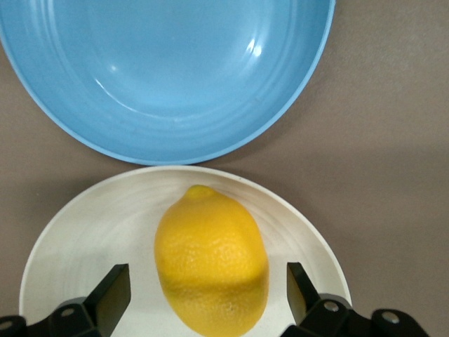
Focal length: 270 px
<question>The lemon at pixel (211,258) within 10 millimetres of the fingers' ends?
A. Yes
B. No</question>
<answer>B. No</answer>
